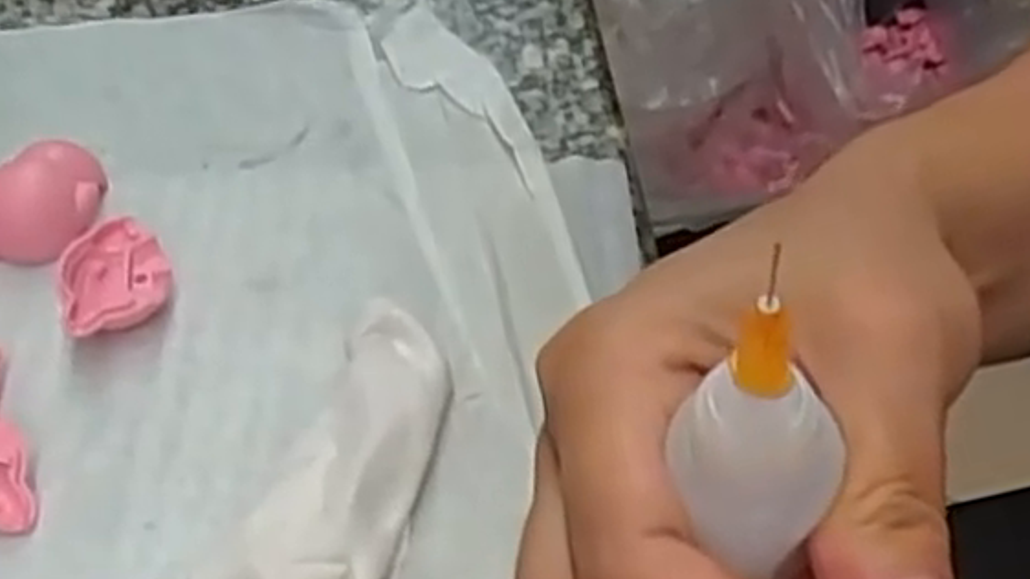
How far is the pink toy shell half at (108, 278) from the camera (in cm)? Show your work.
Edge pixels: (115, 218), (115, 334)
True size ≈ 3.0 cm
Size in the image = 334 - 218 = 116 px
Focal length ≈ 1250 px
Distance from the camera = focal length × true size / size in the image = 1250 × 3.0 / 116 = 32.3 cm
